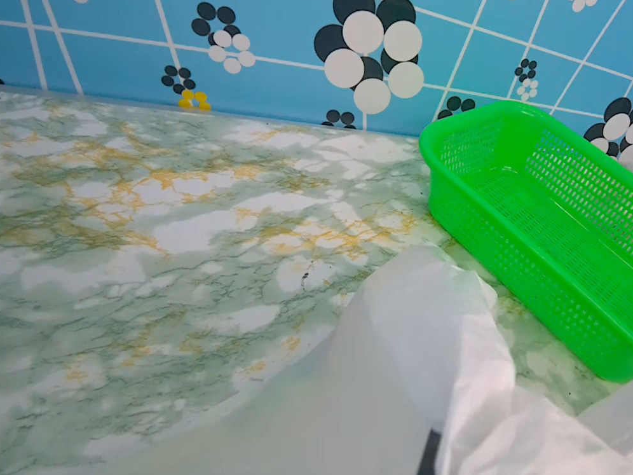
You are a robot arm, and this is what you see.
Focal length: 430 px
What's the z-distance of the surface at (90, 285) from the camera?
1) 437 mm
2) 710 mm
1) 437 mm

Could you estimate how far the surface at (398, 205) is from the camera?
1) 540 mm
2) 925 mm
1) 540 mm

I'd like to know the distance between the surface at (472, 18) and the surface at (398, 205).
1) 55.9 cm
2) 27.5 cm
2) 27.5 cm

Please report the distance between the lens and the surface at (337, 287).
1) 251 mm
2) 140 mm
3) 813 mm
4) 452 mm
4) 452 mm

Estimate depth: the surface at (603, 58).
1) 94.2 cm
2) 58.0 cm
2) 58.0 cm

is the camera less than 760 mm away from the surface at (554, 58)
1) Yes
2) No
1) Yes

